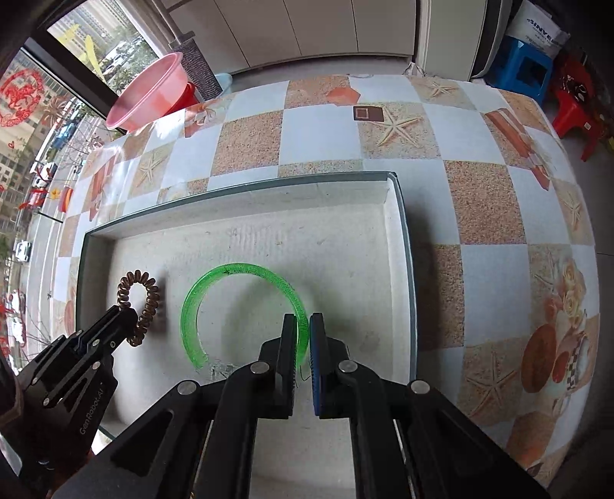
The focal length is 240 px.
- Distance of the surface at 359,388 relative to the surface at 226,371? In centimetres, please.
- 10.3 centimeters
- Distance of the surface at 454,144 relative to the surface at 224,313? In centimetres, please.
- 21.7 centimeters
- Distance of the surface at 116,234 relative to the surface at 424,337? In centimetres, please.
- 28.0 centimeters
- Distance of the surface at 226,371 from the lens? In centimetres, please.
- Approximately 13.6 centimeters.
- Estimate depth: the surface at 116,234. In centimetres, please.
- About 18.5 centimeters from the camera.
- how far away is the surface at 224,313 from the camera in this shot
In centimetres, please.
- Approximately 15.2 centimeters.
- Need to know how much deeper the surface at 454,144 is than the surface at 327,462. In centimetres, please.
- The surface at 454,144 sits 2.5 centimeters further back.
